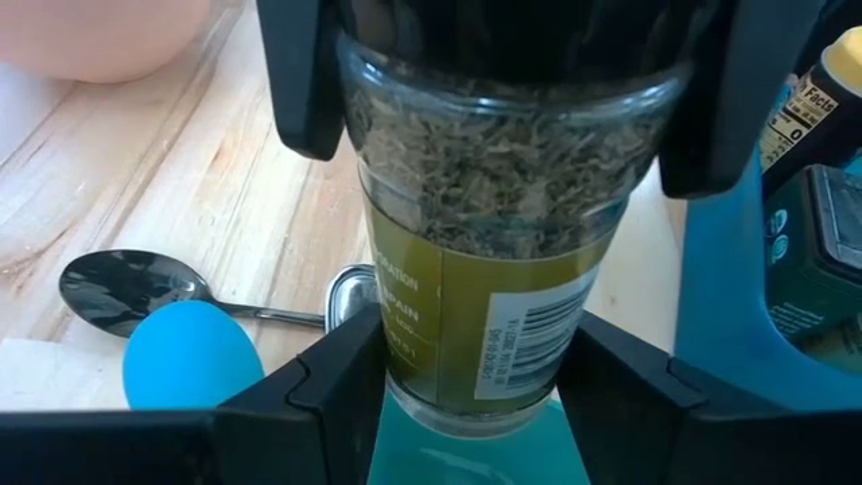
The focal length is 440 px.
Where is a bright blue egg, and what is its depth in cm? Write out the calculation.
Position in the image: (190, 361)
Edge pixels: (125, 357), (255, 352)
Span in pixels = √((255 − 125)² + (357 − 352)²) = 130 px
True span ≈ 3.8 cm
Depth = focal length × true span ÷ span in pixels = 440 × 3.8 ÷ 130 = 12.9 cm
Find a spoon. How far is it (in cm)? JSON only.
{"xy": [121, 283], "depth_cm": 17.6}
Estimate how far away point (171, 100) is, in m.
0.27
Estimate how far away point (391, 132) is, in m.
0.05
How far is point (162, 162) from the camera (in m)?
0.24
